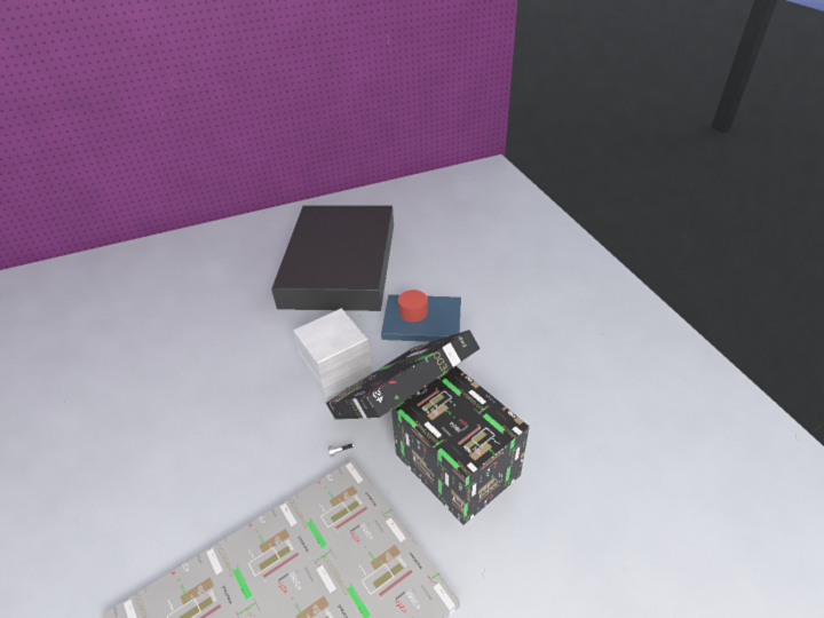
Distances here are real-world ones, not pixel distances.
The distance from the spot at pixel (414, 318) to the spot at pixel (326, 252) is 16.4 centimeters.
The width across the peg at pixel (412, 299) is 3.6 centimeters.
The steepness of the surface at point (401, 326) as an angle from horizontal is 1 degree.
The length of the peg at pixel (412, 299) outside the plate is 2.1 centimeters.
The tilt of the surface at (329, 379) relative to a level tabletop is 90 degrees.
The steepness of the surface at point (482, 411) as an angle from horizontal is 0 degrees.
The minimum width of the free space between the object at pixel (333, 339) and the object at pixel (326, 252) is 5.8 centimeters.
